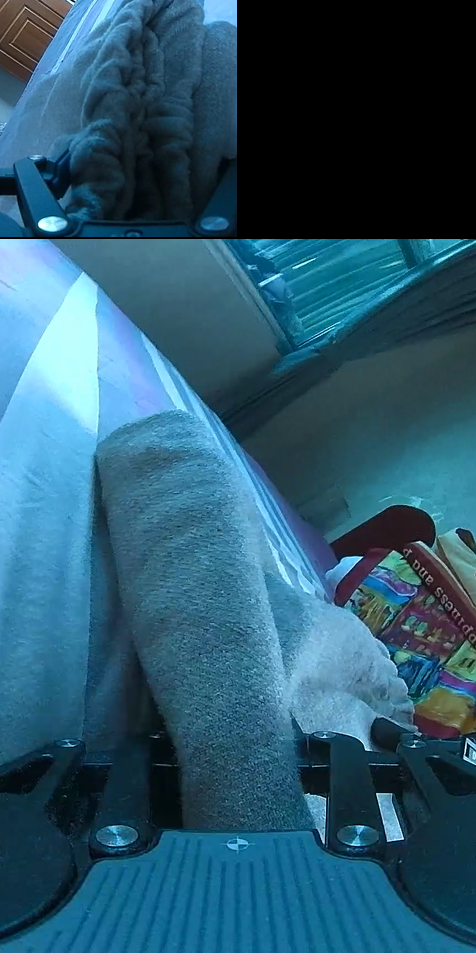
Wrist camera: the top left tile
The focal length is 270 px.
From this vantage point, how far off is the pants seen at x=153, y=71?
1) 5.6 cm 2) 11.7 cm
2
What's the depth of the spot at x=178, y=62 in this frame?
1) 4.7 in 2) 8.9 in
1
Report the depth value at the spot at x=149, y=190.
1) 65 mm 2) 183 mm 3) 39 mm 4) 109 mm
4
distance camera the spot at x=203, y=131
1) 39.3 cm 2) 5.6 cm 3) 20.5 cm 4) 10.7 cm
4
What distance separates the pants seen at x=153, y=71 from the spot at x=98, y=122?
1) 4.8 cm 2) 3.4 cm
2
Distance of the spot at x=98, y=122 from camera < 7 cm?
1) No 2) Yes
1
